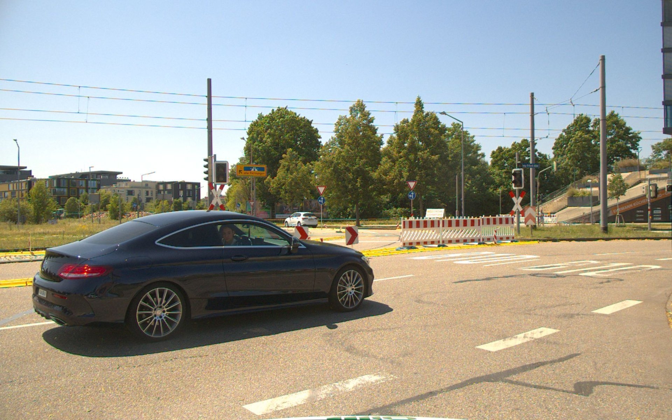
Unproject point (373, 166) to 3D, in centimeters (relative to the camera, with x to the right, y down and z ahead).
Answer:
(354, -414, 6152)

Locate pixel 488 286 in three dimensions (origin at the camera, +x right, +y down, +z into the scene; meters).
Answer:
(2.77, 1.42, 10.64)

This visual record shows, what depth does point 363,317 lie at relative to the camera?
25.3ft

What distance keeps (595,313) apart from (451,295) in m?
2.34

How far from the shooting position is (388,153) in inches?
2290

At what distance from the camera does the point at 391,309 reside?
8.29 metres

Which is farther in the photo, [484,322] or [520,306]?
[520,306]

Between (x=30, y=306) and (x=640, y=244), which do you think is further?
(x=640, y=244)

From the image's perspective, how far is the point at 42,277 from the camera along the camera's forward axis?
18.3 feet

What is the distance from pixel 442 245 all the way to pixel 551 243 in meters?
5.09

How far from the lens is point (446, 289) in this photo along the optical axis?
10.2 metres

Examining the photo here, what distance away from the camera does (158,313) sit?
6.28m

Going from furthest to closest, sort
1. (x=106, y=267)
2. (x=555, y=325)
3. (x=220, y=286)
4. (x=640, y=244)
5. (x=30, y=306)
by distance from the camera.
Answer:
(x=640, y=244) → (x=555, y=325) → (x=220, y=286) → (x=106, y=267) → (x=30, y=306)

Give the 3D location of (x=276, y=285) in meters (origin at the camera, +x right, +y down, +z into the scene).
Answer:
(-0.83, 0.96, 7.24)

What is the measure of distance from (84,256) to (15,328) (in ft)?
2.89

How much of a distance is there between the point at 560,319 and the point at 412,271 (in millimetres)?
5521

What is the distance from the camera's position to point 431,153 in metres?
56.1

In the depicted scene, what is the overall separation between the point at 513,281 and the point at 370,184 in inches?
1894

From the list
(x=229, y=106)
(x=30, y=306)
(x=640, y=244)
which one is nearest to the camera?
(x=30, y=306)

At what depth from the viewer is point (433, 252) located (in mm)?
18170

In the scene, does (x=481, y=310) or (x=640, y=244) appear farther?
(x=640, y=244)

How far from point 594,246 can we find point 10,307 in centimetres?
1978

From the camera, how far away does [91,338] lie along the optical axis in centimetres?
626
